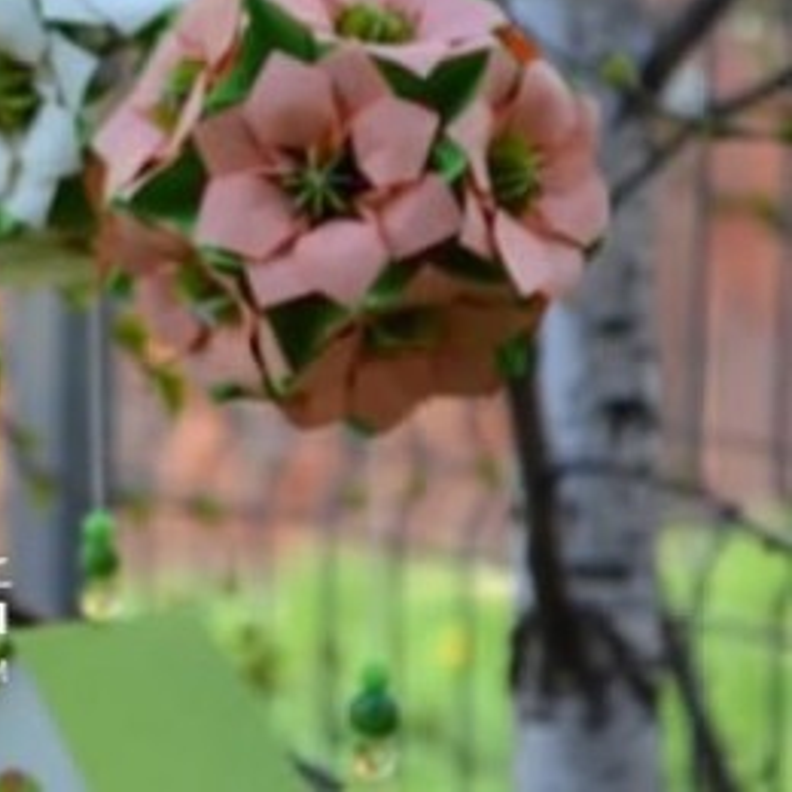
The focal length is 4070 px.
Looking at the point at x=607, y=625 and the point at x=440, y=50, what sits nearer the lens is the point at x=440, y=50.
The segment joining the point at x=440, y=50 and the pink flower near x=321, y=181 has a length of 4.2 cm.
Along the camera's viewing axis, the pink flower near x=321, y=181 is 98.1 cm out.
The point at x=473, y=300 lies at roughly 98.7 cm from the camera.
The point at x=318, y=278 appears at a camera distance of 96.9 cm.
